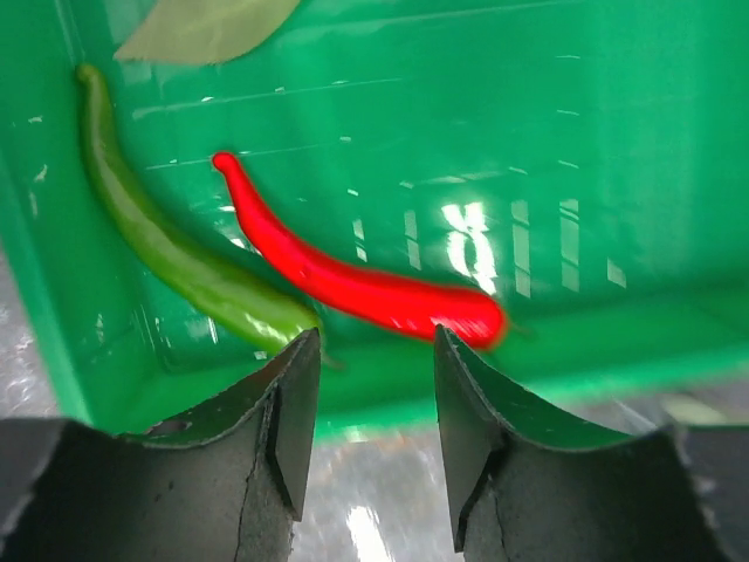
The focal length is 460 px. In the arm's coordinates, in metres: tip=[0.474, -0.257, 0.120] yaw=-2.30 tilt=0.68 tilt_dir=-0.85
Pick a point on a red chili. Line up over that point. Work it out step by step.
Red chili: at (363, 282)
Where the gripper would land: (363, 291)
Offset right in the picture ≈ -0.001 m
Offset up in the picture ≈ 0.004 m
Picture right, in the arm's axes = (cos(yaw), sin(yaw)) = (cos(-2.30), sin(-2.30)) = (-0.666, -0.746)
Picture up, in the arm's axes = (-sin(yaw), cos(yaw)) = (0.746, -0.666)
Move = offset right · picture right + offset up · picture up = -0.001 · (-0.666, -0.746) + 0.004 · (0.746, -0.666) = (0.004, -0.002) m
Goal = tip + move = (0.474, -0.257) + (0.004, -0.002) = (0.478, -0.259) m
Length of the move = √(0.004² + (-0.002)²) = 0.004 m
Lined up before the move (within 0.02 m)? 0.004 < 0.02, so yes
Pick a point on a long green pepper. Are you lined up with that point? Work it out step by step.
Long green pepper: at (176, 252)
Where the gripper would land: (363, 291)
Offset right in the picture ≈ -0.085 m
Offset up in the picture ≈ 0.020 m
Picture right, in the arm's axes = (cos(yaw), sin(yaw)) = (cos(-2.30), sin(-2.30)) = (-0.666, -0.746)
Picture up, in the arm's axes = (-sin(yaw), cos(yaw)) = (0.746, -0.666)
Move = offset right · picture right + offset up · picture up = -0.085 · (-0.666, -0.746) + 0.020 · (0.746, -0.666) = (0.072, 0.050) m
Goal = tip + move = (0.474, -0.257) + (0.072, 0.050) = (0.546, -0.207) m
Length of the move = √(0.072² + 0.050²) = 0.088 m
Lined up (within 0.02 m)? 0.088 ≥ 0.02, so no
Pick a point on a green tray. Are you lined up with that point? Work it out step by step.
Green tray: at (585, 116)
Where the gripper would land: (363, 291)
Offset right in the picture ≈ 0.117 m
Offset up in the picture ≈ 0.084 m
Picture right, in the arm's axes = (cos(yaw), sin(yaw)) = (cos(-2.30), sin(-2.30)) = (-0.666, -0.746)
Picture up, in the arm's axes = (-sin(yaw), cos(yaw)) = (0.746, -0.666)
Move = offset right · picture right + offset up · picture up = 0.117 · (-0.666, -0.746) + 0.084 · (0.746, -0.666) = (-0.015, -0.143) m
Goal = tip + move = (0.474, -0.257) + (-0.015, -0.143) = (0.459, -0.400) m
Length of the move = √((-0.015)² + (-0.143)²) = 0.144 m
Lined up (within 0.02 m)? 0.144 ≥ 0.02, so no
